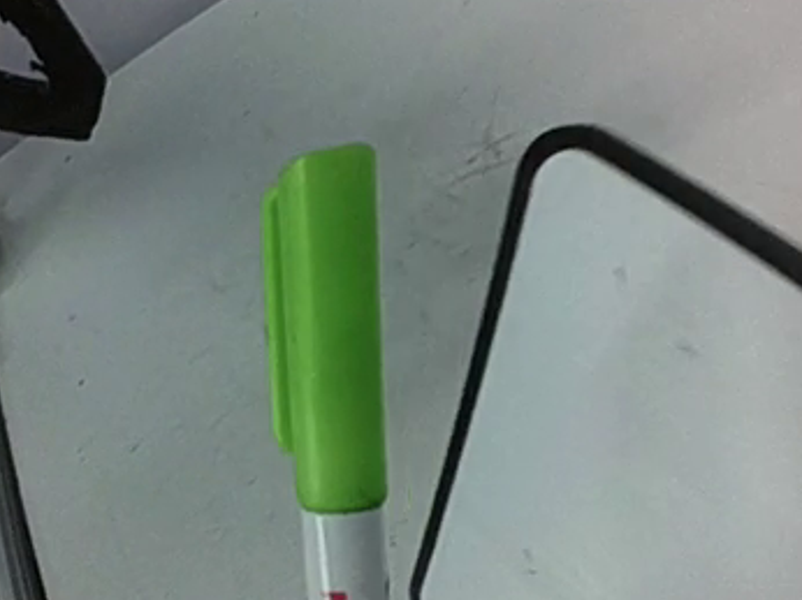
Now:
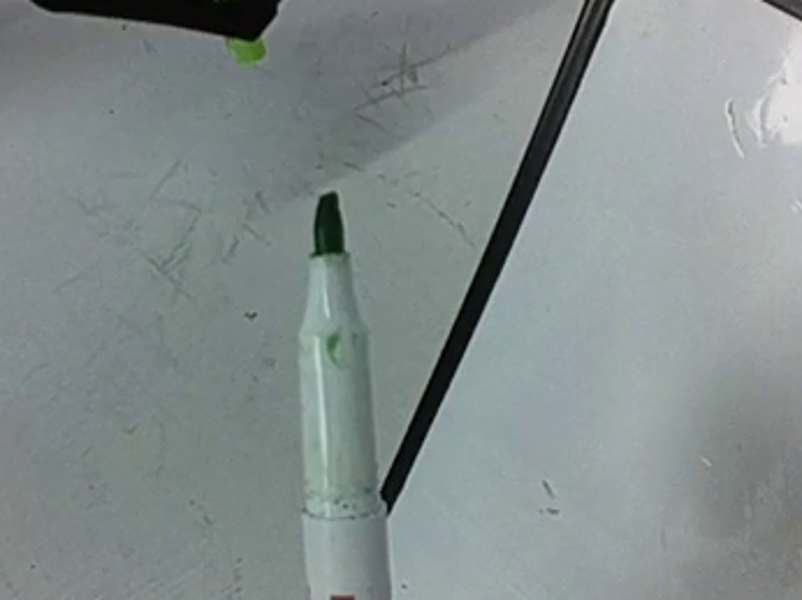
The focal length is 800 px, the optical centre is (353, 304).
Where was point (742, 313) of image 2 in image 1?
[641, 431]
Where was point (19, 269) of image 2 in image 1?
[161, 342]
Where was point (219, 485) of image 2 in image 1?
hidden
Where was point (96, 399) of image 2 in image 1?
[222, 455]
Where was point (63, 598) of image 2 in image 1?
out of view
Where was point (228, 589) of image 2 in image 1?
out of view
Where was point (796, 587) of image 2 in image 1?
out of view
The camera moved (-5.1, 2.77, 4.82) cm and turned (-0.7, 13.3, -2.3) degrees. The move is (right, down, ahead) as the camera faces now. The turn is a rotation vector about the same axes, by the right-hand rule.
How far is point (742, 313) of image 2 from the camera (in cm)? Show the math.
In image 1: (641, 431)
Lens distortion: too large to triangulate
Estimated depth: about 14.1 cm
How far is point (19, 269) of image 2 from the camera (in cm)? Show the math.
In image 1: (161, 342)
Lens distortion: too large to triangulate
Estimated depth: about 37.7 cm
